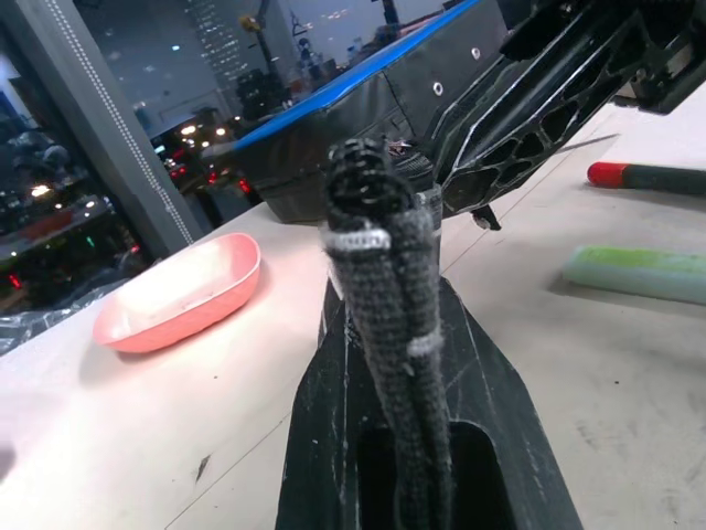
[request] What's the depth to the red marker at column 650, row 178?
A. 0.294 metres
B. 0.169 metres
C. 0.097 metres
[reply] A
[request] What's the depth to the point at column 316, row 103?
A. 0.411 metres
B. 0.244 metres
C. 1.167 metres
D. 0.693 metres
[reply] A
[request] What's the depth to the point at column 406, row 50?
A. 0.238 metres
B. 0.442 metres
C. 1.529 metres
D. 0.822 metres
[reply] B
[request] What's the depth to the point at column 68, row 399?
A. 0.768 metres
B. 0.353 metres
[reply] B
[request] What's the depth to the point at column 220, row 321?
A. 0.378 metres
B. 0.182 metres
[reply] A
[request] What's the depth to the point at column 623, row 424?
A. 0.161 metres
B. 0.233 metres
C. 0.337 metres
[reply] A
